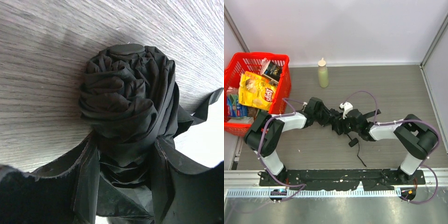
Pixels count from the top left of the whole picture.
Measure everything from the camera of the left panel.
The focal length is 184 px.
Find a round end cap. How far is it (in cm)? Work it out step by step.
Pixel: (127, 48)
Edges: (109, 51), (144, 48)
Size in pixels = sqrt((144 - 109)^2 + (51 - 48)^2) = 35 px
True size ≈ 2.4 cm
Distance from the camera = focal length * true size / size in pixels = 184 * 2.4 / 35 = 12.6 cm
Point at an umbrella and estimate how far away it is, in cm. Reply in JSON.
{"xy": [127, 93], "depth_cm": 10.7}
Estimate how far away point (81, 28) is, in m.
0.103
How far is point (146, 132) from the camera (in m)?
0.109
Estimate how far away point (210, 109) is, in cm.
36.5
